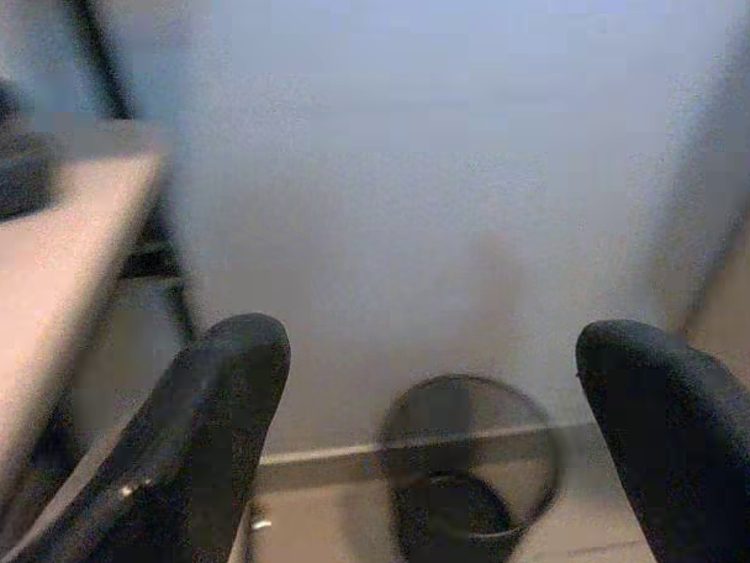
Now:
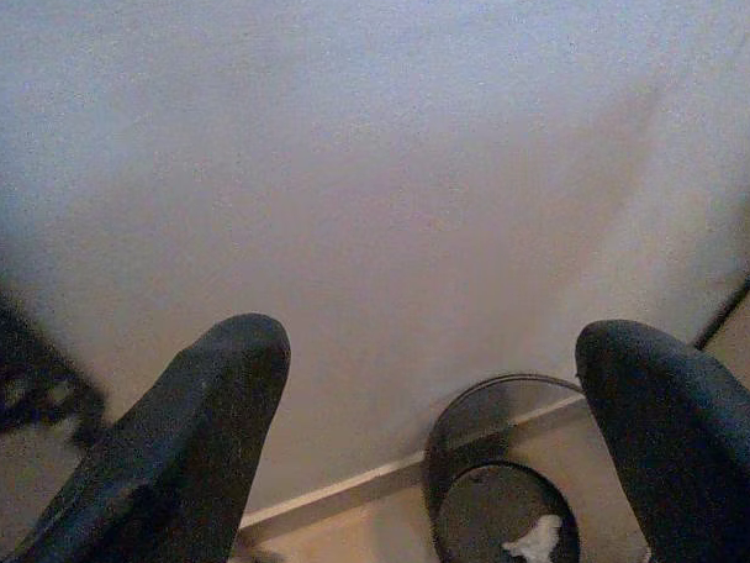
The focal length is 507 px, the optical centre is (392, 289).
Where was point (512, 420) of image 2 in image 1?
[472, 433]
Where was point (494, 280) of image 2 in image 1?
[453, 275]
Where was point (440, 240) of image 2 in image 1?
[418, 231]
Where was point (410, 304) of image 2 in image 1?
[395, 279]
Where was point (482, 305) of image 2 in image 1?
[446, 295]
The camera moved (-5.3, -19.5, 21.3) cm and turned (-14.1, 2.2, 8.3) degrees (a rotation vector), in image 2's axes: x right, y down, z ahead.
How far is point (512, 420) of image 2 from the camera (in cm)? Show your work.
Match in image 1: (472, 433)
Lens distortion: small
Without the rotation = (472, 433) rotated by (14.1, -2.2, -8.3) degrees = (460, 294)
Disparity in y = 294 - 420 = -126 px
Pixels from centre = 294 - 289 = 5 px
Depth = (focal length * move down - pixels from centre * move ahead) / disparity = (507 * (-19.5) - 5 * 21.3) / (-126) = (-9886.5 - 106.5) / (-126) = -9993 / (-126) = 79.3 cm
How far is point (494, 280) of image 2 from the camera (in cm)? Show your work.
Match in image 1: (453, 275)
Lens distortion: small
Without the rotation = (453, 275) rotated by (14.1, -2.2, -8.3) degrees = (423, 140)
Disparity in y = 140 - 280 = -140 px
Pixels from centre = 140 - 289 = -149 px
Depth = (focal length * move down - pixels from centre * move ahead) / disparity = (507 * (-19.5) - (-149) * 21.3) / (-140) = (-9886.5 - (-3173.7)) / (-140) = -6712.8 / (-140) = 47.9 cm
